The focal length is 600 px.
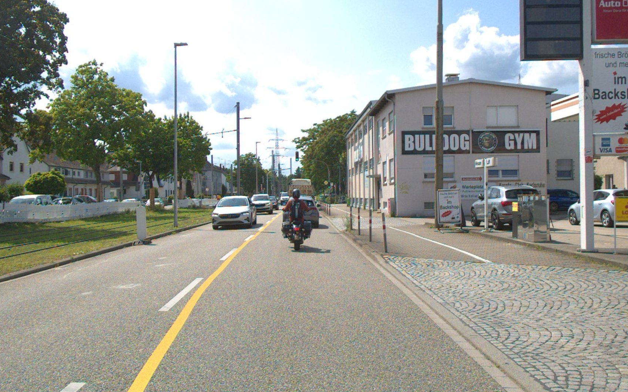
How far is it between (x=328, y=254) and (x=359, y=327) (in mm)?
8387

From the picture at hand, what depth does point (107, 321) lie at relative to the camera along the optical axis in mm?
6952

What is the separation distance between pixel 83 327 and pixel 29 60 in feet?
84.8

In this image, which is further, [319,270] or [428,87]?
[428,87]

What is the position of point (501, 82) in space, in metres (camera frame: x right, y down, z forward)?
(11.68, -6.74, 37.33)

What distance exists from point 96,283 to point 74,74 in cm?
3899

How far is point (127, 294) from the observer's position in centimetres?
892

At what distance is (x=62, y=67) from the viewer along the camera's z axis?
106 feet

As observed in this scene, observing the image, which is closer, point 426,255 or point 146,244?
point 426,255

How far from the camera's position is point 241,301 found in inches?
329

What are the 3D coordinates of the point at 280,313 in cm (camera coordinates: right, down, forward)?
(-42, 141, 752)

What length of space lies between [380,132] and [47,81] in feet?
75.4

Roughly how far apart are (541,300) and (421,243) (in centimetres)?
856

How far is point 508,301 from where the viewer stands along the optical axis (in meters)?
8.42

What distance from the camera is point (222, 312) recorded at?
749 cm

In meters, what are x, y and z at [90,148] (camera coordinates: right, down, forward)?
(-17.07, -3.45, 45.35)

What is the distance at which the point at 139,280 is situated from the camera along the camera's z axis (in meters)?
10.4

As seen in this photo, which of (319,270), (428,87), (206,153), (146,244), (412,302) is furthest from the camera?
(206,153)

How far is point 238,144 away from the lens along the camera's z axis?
57576 mm

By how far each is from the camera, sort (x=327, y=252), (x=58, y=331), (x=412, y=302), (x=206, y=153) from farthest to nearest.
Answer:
(x=206, y=153) > (x=327, y=252) > (x=412, y=302) > (x=58, y=331)

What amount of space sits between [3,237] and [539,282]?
835 inches

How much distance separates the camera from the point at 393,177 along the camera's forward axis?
39598 millimetres

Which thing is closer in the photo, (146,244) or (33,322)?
(33,322)
